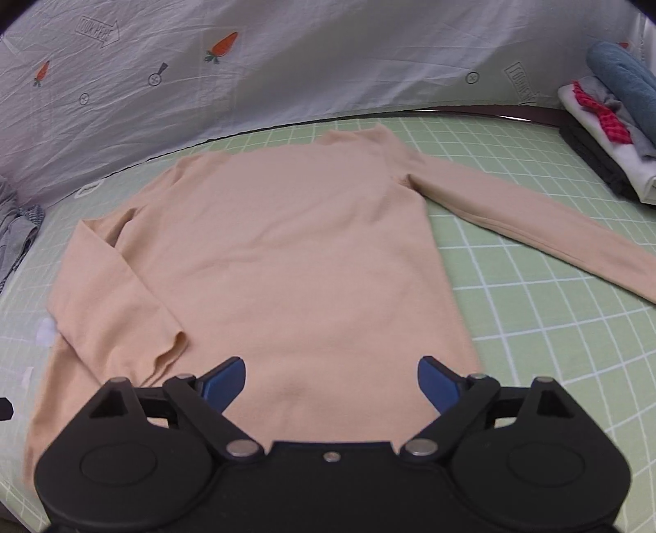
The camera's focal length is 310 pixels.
### Order the point at (155,306) and the point at (363,136) by distance to the camera: which is closest?
The point at (155,306).

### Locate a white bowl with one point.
This image doesn't seem to have a white bowl in it.

### Give the pixel coordinates of a peach long-sleeved sweater.
(295,254)

### Give a pixel on a carrot-print sheet, and its distance along the optical axis in centimeters.
(246,61), 41 cm

### Let me know the depth of the point at (407,379). (in centimeters)
18 cm.

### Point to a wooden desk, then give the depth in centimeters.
I can't see the wooden desk here.

